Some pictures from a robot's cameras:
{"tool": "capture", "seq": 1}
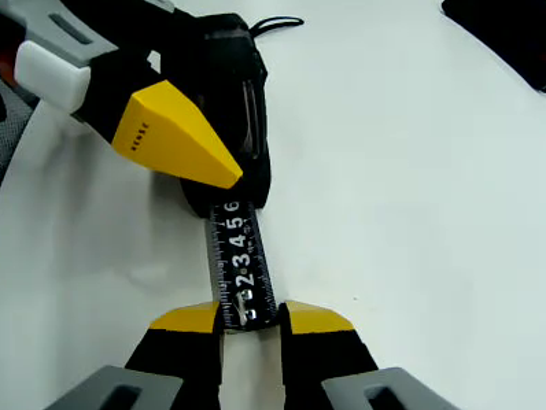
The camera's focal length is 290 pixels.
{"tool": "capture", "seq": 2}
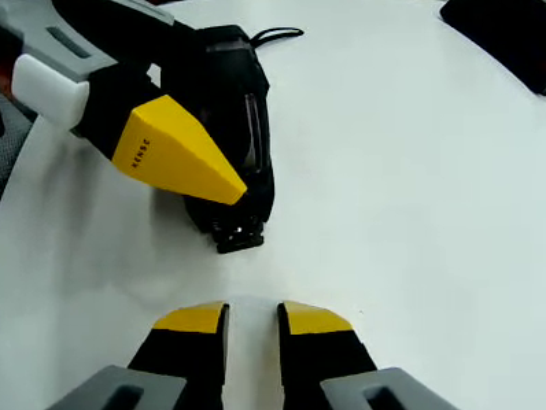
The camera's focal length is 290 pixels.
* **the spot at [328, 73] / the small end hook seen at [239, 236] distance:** 18 centimetres
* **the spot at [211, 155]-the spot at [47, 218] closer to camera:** the spot at [211, 155]
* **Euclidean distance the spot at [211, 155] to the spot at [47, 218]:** 14 centimetres
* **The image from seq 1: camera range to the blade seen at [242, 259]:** 13 centimetres
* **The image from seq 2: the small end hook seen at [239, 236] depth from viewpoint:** 14 centimetres
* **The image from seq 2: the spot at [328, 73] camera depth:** 24 centimetres
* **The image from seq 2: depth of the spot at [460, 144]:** 20 centimetres
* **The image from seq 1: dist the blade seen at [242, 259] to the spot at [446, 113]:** 21 centimetres
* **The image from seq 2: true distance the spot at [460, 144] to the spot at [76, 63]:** 25 centimetres
